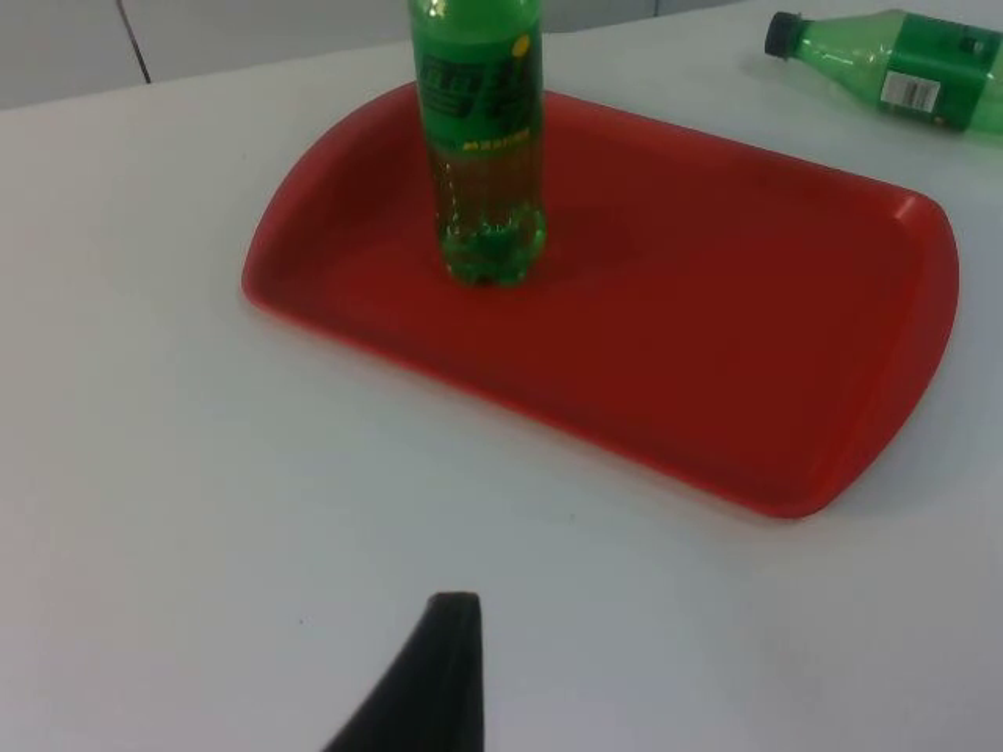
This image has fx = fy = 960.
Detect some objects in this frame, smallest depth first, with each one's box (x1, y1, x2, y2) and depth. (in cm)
green plastic bottle: [409, 0, 545, 285], 44.0 cm
red plastic tray: [243, 86, 958, 517], 52.9 cm
green plastic bottle: [766, 11, 1003, 133], 60.8 cm

